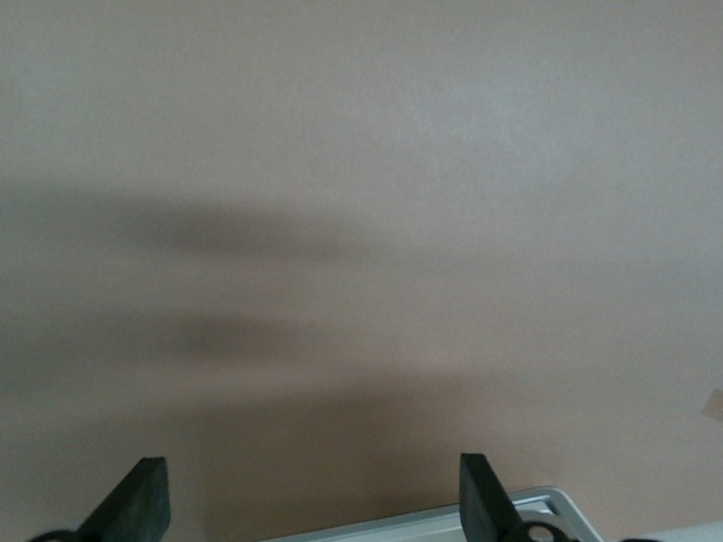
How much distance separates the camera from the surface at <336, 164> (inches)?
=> 13.0 in
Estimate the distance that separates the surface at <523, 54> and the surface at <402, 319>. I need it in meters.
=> 0.195 m
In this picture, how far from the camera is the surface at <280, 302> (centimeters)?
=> 34.4 cm
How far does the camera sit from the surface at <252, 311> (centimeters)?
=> 34.4 cm
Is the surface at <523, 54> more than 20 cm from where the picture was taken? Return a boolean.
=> True
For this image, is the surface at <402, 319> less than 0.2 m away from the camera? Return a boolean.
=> False
